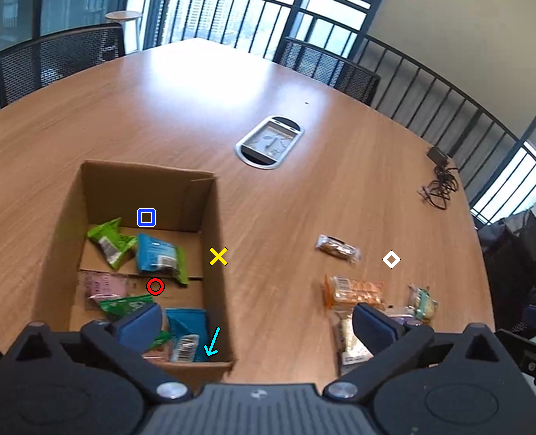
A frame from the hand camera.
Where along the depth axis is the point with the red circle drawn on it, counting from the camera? approximately 304 millimetres
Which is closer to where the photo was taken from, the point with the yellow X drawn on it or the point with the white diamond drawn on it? the point with the yellow X drawn on it
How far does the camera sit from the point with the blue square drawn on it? approximately 336 millimetres
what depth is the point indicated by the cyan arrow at approximately 251 millimetres
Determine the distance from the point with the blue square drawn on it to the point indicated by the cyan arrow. approximately 181 millimetres
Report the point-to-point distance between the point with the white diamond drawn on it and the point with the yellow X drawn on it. approximately 339 millimetres
